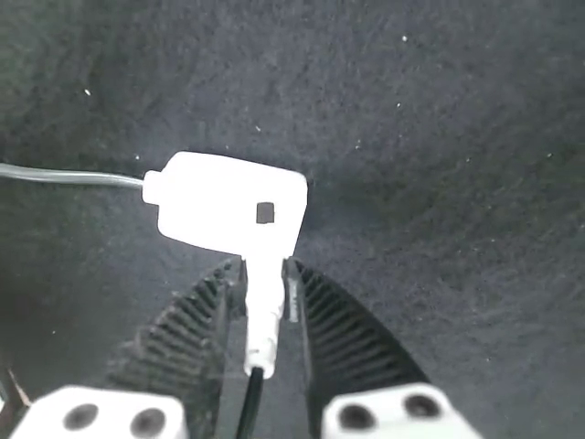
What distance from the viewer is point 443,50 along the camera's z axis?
0.127 meters

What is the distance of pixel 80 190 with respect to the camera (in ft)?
0.522

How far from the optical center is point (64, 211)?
0.164 m

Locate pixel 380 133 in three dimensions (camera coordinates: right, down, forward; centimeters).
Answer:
(3.2, -2.7, 14.1)

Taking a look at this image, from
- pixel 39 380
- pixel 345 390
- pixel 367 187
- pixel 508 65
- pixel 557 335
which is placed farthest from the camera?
pixel 39 380

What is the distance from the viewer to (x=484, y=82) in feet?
0.431

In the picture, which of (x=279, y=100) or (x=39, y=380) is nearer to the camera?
(x=279, y=100)

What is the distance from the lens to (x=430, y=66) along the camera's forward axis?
0.130 meters

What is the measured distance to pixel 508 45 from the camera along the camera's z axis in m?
0.126

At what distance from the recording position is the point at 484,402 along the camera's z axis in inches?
8.12

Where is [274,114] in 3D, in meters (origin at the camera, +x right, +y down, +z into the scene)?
(-0.004, -0.033, 0.140)

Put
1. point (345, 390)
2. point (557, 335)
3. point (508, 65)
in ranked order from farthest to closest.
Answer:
point (557, 335) → point (508, 65) → point (345, 390)

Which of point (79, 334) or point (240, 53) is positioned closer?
point (240, 53)

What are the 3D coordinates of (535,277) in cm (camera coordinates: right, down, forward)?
(9.9, 2.6, 16.7)

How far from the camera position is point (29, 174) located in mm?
157

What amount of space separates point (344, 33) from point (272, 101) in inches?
1.20

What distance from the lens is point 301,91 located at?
136 millimetres

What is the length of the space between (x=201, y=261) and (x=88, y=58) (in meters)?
0.084

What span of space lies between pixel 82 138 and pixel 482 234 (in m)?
0.151

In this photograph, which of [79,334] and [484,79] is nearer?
[484,79]

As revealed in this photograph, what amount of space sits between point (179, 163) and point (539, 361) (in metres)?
0.181

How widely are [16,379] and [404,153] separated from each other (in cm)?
22.4

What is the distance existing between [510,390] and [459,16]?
0.568ft
